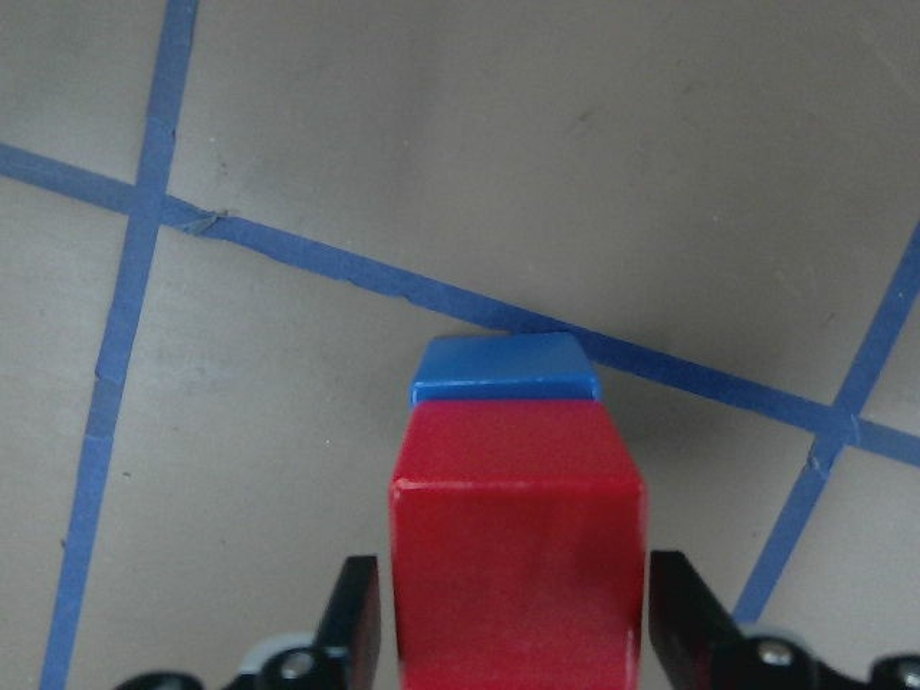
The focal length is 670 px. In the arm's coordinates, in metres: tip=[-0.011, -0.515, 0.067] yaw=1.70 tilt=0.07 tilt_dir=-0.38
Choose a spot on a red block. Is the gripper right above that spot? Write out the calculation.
Red block: pixel (519, 495)
Spot straight below the gripper: (512, 585)
Offset right in the picture ≈ 0.000 m
Offset up in the picture ≈ 0.033 m
Picture right, in the arm's axes = (cos(yaw), sin(yaw)) = (cos(1.70), sin(1.70)) = (-0.129, 0.992)
Picture up, in the arm's axes = (-sin(yaw), cos(yaw)) = (-0.992, -0.129)
Move = offset right · picture right + offset up · picture up = 0.000 · (-0.129, 0.992) + 0.033 · (-0.992, -0.129) = (-0.033, -0.004) m
Target = tip + move = (-0.011, -0.515) + (-0.033, -0.004) = (-0.044, -0.519) m
Length of the move = √((-0.033)² + (-0.004)²) = 0.033 m
Lined up (within 0.02 m)? 0.033 ≥ 0.02, so no
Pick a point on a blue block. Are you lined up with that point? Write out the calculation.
Blue block: pixel (544, 365)
Spot straight below the gripper: (512, 585)
Offset right in the picture ≈ 0.010 m
Offset up in the picture ≈ 0.047 m
Picture right, in the arm's axes = (cos(yaw), sin(yaw)) = (cos(1.70), sin(1.70)) = (-0.129, 0.992)
Picture up, in the arm's axes = (-sin(yaw), cos(yaw)) = (-0.992, -0.129)
Move = offset right · picture right + offset up · picture up = 0.010 · (-0.129, 0.992) + 0.047 · (-0.992, -0.129) = (-0.048, 0.004) m
Target = tip + move = (-0.011, -0.515) + (-0.048, 0.004) = (-0.059, -0.511) m
Length of the move = √((-0.048)² + 0.004²) = 0.048 m
Lined up (within 0.02 m)? 0.048 ≥ 0.02, so no
